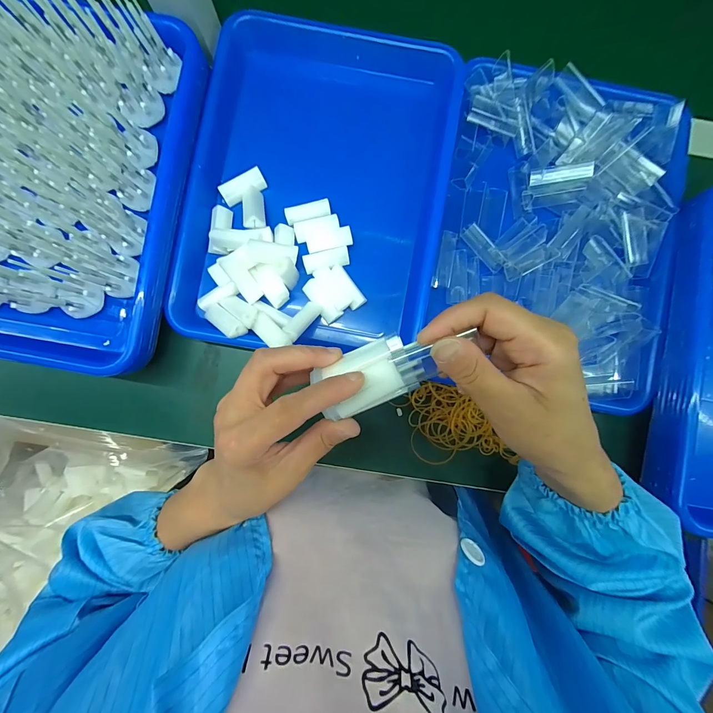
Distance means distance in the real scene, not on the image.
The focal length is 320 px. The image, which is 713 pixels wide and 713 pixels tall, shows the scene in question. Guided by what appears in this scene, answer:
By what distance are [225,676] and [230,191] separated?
0.37 m

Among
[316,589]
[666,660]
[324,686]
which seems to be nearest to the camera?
[324,686]

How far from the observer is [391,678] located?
0.16 meters

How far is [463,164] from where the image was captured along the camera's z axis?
0.34 m

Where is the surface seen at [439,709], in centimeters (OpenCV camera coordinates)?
(4.1, 17.2, 15.8)

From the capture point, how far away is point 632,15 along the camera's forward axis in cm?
164.4

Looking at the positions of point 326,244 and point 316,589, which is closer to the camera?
point 316,589

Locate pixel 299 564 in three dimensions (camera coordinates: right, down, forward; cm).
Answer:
(-3.7, 13.5, 21.0)

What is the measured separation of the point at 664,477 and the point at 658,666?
150 mm

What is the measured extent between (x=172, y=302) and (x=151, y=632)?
0.25 m

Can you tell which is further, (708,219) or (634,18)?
(634,18)

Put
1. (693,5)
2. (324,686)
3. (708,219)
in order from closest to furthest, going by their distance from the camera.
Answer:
(324,686) → (708,219) → (693,5)

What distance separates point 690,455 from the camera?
28.9 centimetres

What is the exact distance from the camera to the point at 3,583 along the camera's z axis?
481 mm

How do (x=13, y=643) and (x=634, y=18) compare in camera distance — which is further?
(x=634, y=18)

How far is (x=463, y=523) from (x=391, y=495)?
0.06 metres

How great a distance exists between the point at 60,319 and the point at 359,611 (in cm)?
35.5

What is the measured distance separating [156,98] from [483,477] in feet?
1.62

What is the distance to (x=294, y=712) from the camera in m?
0.15

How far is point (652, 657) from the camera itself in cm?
22.5

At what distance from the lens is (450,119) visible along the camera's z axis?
0.32 meters

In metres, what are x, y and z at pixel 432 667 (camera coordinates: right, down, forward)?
(0.041, 0.167, 0.174)

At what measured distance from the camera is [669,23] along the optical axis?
1551 millimetres
